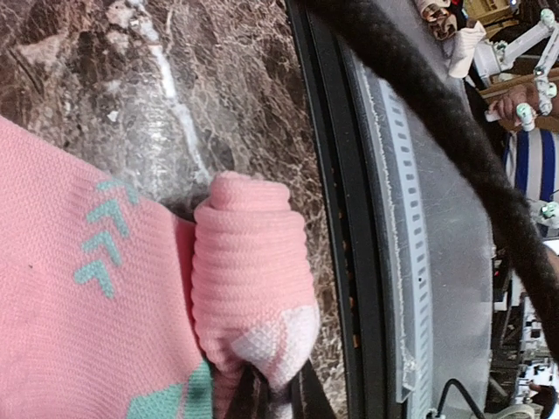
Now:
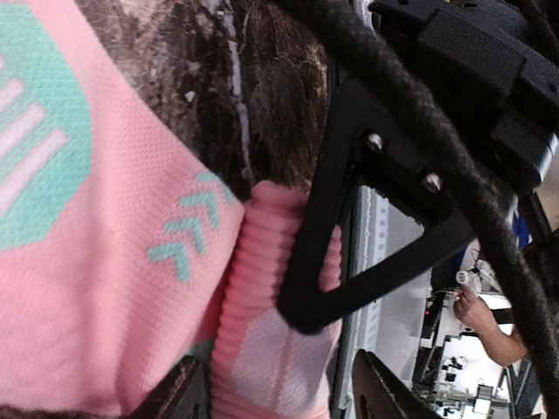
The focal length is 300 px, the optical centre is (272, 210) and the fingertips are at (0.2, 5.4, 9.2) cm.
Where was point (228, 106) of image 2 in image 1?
[162, 112]
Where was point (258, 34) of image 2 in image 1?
[188, 28]
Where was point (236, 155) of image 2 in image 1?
[183, 160]
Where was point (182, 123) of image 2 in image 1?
[110, 145]
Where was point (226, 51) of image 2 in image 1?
[149, 57]
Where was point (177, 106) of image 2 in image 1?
[100, 131]
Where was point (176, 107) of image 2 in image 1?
[100, 132]
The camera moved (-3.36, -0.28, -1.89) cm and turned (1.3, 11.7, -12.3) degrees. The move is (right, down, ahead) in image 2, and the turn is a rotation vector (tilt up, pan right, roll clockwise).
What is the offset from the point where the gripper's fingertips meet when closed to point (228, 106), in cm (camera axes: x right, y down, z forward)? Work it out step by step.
In image 1: (162, 112)
Lens distortion: noticeable, but triangulation still works here
Without the rotation = (162, 112) rotated by (-1.3, -11.7, 12.3) degrees = (114, 81)
Shift in x = 114 - 228 = -114 px
Pixels from centre = 114 - 272 = -158 px
Depth = (focal length · move right - pixels from centre · move ahead) / shift = (300 · (-3.36) - (-158) · (-1.89)) / (-114) = (-1008 - 298.62) / (-114) = -1306.62 / (-114) = 11.5 cm
Right of the camera ≈ -1.8 cm
Down from the camera ≈ -4.2 cm
Offset = (right, down, depth) - fingertips = (-1.8, -4.2, 11.5) - (0.2, 5.4, 9.2) = (-2.0, -9.6, 2.3) cm
Between the fingers? no
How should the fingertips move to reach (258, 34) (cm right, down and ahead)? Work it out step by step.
In image 1: (188, 28)
Lens distortion: noticeable, but triangulation still works here
Without the rotation = (188, 28) rotated by (-1.3, -11.7, 12.3) degrees = (163, 4)
Shift in x = 163 - 258 = -95 px
Pixels from centre = 163 - 272 = -109 px
Depth = (focal length · move right - pixels from centre · move ahead) / shift = (300 · (-3.36) - (-109) · (-1.89)) / (-95) = (-1008 - 206.01) / (-95) = -1214.01 / (-95) = 12.8 cm
Right of the camera ≈ -0.6 cm
Down from the camera ≈ -8.5 cm
Offset = (right, down, depth) - fingertips = (-0.6, -8.5, 12.8) - (0.2, 5.4, 9.2) = (-0.8, -13.9, 3.6) cm
Between the fingers? no
